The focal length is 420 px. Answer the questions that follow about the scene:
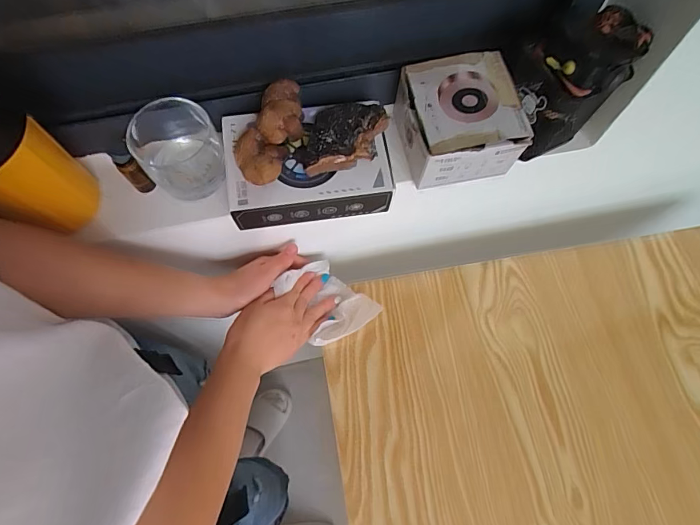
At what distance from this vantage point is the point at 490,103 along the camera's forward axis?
1.284ft

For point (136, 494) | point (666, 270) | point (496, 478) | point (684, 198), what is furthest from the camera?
point (684, 198)

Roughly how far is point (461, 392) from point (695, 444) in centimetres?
25.8

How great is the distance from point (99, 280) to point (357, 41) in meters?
0.32

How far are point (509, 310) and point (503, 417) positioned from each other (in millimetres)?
129

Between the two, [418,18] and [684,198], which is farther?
[684,198]

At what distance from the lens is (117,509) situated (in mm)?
200

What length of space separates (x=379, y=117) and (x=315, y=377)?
3.331 feet

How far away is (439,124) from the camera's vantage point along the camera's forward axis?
1.262 ft

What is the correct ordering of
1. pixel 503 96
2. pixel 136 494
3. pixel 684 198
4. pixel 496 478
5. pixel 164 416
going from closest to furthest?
pixel 136 494, pixel 164 416, pixel 503 96, pixel 496 478, pixel 684 198

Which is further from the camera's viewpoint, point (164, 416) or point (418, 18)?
point (418, 18)

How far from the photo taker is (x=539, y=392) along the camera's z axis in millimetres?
483

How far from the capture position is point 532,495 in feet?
1.44

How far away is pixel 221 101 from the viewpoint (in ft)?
1.30

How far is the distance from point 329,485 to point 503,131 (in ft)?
3.59

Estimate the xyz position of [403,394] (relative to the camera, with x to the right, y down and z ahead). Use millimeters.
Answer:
(62, 152, 484)

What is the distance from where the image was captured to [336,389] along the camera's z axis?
48.9cm

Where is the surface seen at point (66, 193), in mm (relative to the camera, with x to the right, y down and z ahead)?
(-247, -60, 366)

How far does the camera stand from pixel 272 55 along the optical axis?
16.11 inches

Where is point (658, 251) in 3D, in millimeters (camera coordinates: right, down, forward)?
(396, -14, 539)

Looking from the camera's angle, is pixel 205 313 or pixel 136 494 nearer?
pixel 136 494

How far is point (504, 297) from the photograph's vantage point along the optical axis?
0.53 meters

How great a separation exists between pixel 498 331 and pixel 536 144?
22.3cm
